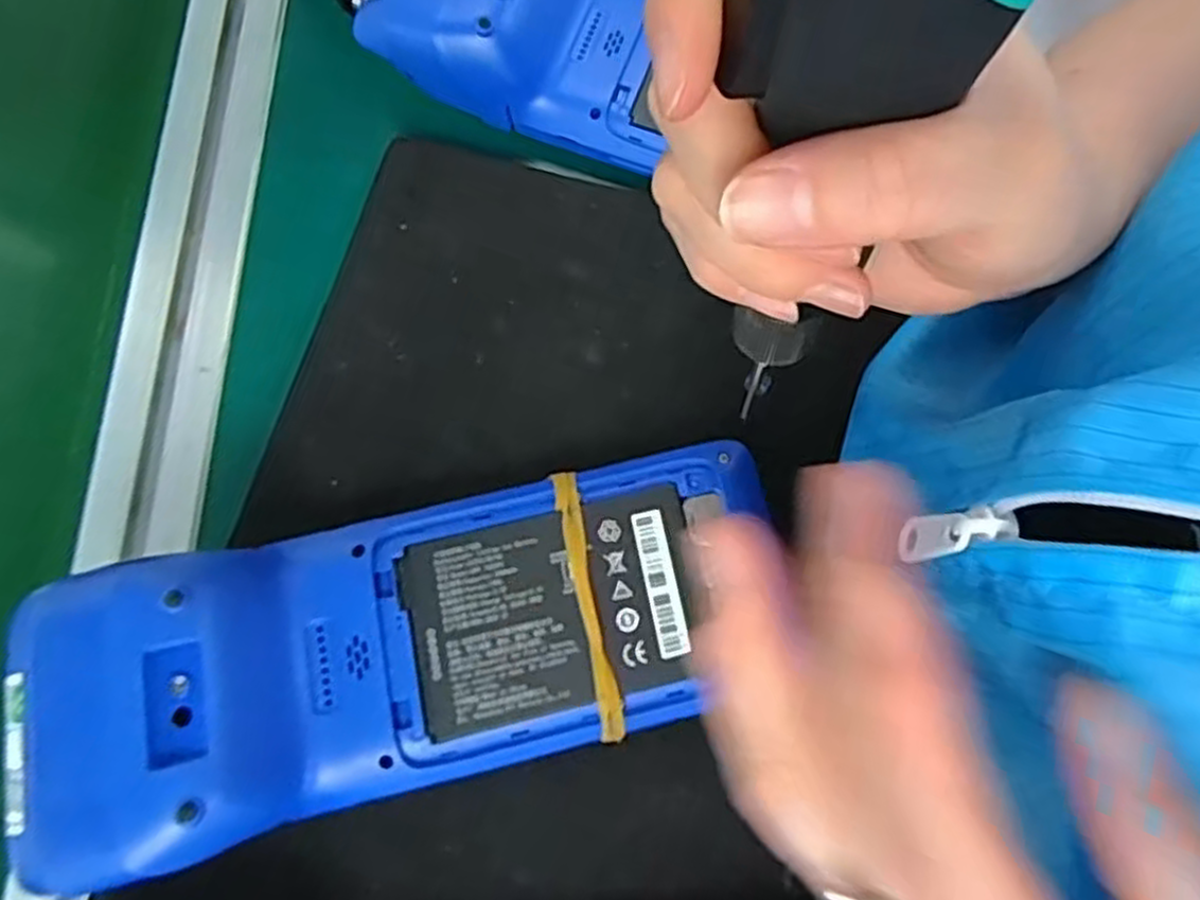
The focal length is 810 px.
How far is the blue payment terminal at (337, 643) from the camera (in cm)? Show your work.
Endpoints: (4, 697), (761, 509)
Physical size ~ 23.7 cm
Size in pixels = sqrt((761 - 4)**2 + (697 - 509)**2) = 780 px
Distance from the camera = focal length * physical size / size in pixels = 810 * 23.7 / 780 = 24.6 cm
